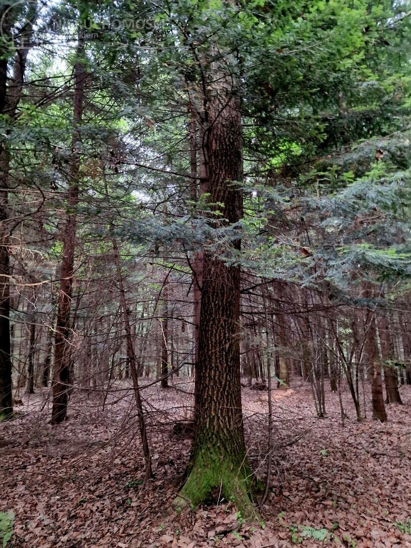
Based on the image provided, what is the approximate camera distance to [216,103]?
5.23 m

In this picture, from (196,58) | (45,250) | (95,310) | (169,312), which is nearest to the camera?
(196,58)

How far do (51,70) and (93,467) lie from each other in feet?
28.1

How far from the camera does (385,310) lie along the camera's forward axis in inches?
191

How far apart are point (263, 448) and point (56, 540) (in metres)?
3.22

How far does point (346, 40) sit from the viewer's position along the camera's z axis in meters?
4.14

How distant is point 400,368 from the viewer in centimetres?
982

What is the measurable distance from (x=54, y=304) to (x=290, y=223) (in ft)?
17.7

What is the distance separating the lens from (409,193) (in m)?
1.85

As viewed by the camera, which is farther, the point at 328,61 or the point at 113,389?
the point at 113,389

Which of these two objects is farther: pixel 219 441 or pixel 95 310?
pixel 95 310

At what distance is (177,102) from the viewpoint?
4.73 metres

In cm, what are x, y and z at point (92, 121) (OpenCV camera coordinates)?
(-179, -242, 509)

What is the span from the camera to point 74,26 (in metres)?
4.95

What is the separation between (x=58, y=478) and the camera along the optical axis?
5.58m

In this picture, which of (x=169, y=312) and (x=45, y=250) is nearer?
(x=45, y=250)

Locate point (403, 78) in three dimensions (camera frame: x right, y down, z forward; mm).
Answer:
(1190, -1174, 1926)

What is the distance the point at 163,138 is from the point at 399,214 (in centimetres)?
474

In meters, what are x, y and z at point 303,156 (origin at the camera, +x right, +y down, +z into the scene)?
(1.71, -2.04, 5.57)

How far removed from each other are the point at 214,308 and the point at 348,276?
1.96m

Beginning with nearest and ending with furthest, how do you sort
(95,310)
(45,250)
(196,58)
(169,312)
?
(196,58) < (95,310) < (45,250) < (169,312)

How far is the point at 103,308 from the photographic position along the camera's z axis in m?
6.46

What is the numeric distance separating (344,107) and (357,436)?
754 centimetres
